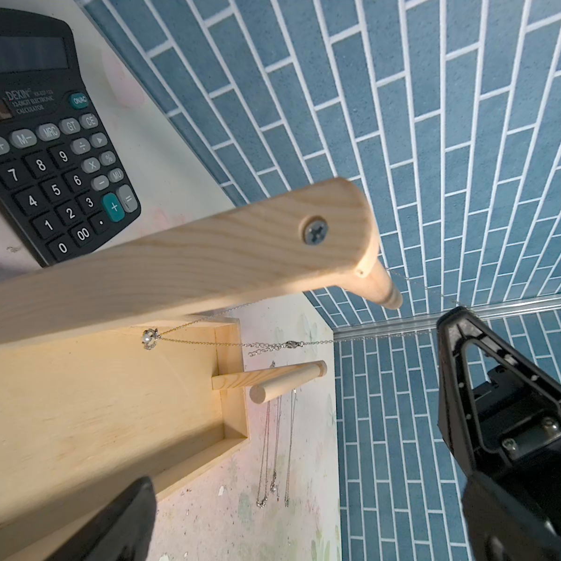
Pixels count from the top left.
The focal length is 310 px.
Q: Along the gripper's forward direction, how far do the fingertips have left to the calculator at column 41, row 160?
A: 0.18 m
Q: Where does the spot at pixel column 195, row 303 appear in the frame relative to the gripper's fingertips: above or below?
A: above
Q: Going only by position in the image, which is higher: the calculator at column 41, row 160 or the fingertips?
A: the calculator at column 41, row 160
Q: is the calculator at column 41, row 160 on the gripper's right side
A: nope
